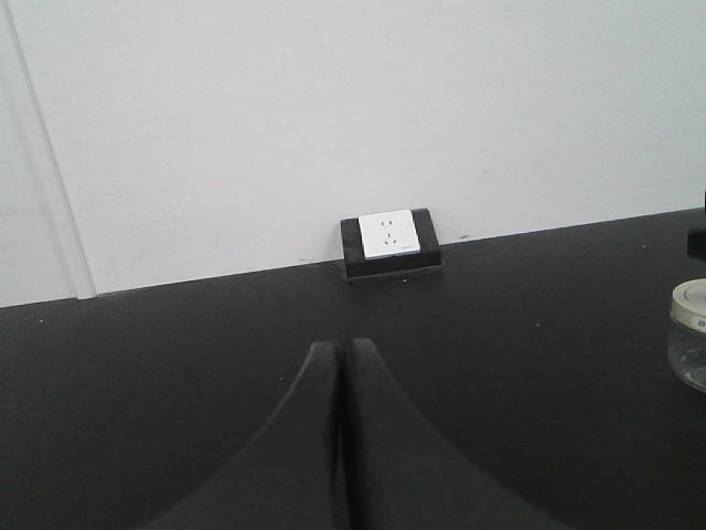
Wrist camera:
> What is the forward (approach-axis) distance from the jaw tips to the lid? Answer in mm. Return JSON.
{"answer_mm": 288}
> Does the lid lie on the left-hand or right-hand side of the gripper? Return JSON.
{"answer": "right"}
